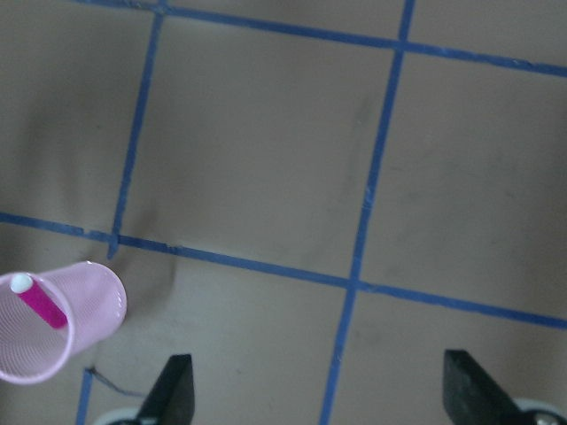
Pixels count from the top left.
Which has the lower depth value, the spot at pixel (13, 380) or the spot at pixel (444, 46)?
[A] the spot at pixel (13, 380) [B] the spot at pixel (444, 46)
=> [A]
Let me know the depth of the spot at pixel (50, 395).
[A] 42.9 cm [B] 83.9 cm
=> [A]
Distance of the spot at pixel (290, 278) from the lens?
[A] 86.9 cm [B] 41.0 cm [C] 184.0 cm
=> [B]
